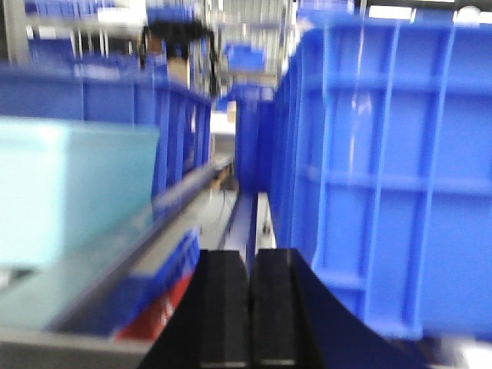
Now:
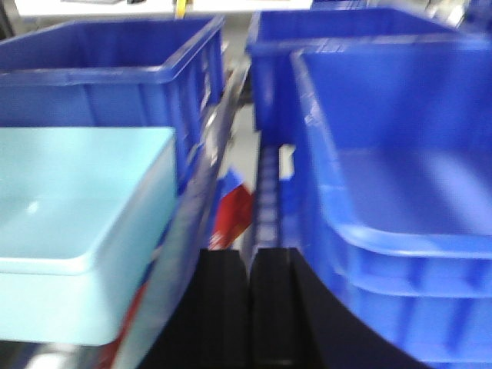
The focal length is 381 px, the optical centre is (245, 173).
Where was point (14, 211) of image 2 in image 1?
out of view
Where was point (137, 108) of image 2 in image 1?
[129, 109]
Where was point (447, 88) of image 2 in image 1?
hidden
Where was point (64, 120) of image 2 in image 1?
[55, 117]
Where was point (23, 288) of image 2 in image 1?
out of view
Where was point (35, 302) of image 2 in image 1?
out of view
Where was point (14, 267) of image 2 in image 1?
out of view
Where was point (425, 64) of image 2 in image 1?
hidden
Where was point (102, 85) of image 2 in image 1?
[101, 85]
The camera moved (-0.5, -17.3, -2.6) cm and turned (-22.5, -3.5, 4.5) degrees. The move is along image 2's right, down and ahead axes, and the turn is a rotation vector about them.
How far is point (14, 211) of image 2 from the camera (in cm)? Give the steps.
Match in image 1: out of view, so can't triangulate
Depth by eye ≈ 48.3 cm
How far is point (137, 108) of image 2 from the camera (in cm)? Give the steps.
Match in image 1: (129, 109)
Lens distortion: small
Corrected for the turn = (129, 109) rotated by (22.5, 3.5, -4.5) degrees = (127, -52)
Shift in y = -52 − 108 = -160 px
Pixels from centre = -52 − 173 = -225 px
Depth = (focal length × move down − pixels from centre × move ahead) / shift = (381 × (-17.3) − (-225) × (-2.6)) / (-160) = (-6591.3 − 585) / (-160) = -7176.3 / (-160) = 44.9 cm
